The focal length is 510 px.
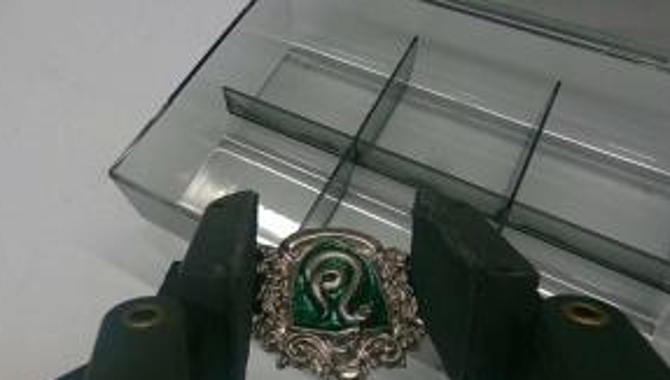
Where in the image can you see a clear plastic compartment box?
(183, 173)

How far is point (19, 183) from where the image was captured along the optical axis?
0.697 feet

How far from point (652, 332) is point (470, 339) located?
5.41 inches

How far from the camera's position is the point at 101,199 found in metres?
0.208

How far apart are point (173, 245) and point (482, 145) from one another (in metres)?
0.133

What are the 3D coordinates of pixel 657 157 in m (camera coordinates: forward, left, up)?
(0.211, -0.126, 0.013)

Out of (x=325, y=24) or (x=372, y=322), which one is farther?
(x=325, y=24)

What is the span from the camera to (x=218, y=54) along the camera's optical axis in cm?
19.2

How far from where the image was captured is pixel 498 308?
72 mm

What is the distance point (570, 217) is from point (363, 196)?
0.079 metres

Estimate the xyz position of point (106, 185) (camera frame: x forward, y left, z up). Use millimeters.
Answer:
(212, 99, 2)

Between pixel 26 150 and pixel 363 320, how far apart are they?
202 mm

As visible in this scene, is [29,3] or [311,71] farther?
[29,3]

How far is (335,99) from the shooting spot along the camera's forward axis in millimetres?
233

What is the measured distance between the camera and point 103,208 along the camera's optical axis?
0.675 ft

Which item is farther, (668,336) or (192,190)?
(192,190)

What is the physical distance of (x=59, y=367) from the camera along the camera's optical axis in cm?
17.2

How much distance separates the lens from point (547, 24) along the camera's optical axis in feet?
0.634
